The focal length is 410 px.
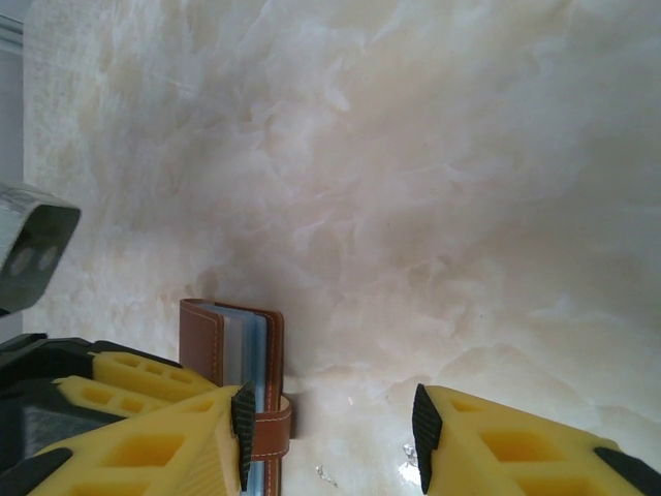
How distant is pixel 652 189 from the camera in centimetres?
10.4

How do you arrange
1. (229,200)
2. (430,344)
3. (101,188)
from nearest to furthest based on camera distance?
(430,344), (229,200), (101,188)

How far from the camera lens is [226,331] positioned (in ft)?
0.624

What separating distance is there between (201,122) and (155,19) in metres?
0.119

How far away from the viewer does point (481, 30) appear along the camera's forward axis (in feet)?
0.444

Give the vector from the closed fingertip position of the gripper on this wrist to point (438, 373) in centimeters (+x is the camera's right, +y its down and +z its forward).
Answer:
(3.8, 0.8, 5.1)

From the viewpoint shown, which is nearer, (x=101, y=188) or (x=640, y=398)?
(x=640, y=398)

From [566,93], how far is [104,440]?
0.142m

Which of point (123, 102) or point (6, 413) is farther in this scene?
point (123, 102)

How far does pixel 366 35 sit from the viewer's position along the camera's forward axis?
0.169 m

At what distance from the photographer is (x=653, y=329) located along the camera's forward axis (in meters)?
0.104

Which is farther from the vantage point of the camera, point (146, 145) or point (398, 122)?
point (146, 145)

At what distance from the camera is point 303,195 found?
7.60 inches

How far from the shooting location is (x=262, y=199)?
8.39 inches

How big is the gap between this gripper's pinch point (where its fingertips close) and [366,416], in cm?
8.0

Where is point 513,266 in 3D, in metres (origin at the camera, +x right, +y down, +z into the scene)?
(0.058, 0.004, 0.127)

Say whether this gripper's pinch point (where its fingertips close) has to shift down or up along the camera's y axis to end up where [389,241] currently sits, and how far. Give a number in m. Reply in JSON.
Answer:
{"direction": "up", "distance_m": 0.040}

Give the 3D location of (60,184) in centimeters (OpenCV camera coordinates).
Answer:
(-31.6, -8.0, 47.1)

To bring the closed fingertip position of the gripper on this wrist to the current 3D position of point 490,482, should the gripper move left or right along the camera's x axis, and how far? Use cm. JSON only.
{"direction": "right", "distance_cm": 2.1}

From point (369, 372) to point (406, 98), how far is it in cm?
10.9

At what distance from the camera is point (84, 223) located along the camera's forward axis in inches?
16.17

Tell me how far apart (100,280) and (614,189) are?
0.397 m

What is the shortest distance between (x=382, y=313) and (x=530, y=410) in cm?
6.0

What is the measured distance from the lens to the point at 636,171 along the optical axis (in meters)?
0.106

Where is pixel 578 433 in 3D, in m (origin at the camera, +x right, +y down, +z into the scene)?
(0.042, 0.030, 0.067)

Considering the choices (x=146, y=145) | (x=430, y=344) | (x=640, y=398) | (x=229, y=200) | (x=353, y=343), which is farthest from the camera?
(x=146, y=145)
